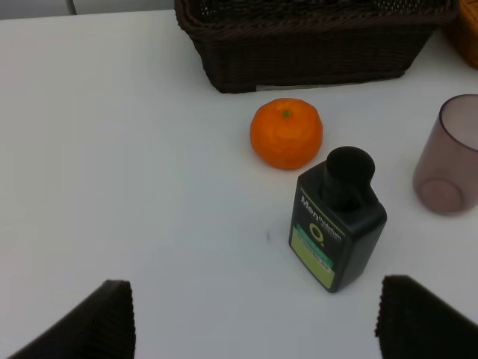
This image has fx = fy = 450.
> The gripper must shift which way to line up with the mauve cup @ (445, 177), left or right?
right
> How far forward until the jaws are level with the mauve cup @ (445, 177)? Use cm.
25.8
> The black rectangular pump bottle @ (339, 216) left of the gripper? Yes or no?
No.
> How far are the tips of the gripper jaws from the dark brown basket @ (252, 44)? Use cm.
38.9
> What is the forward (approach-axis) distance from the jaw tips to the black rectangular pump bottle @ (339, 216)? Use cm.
17.8
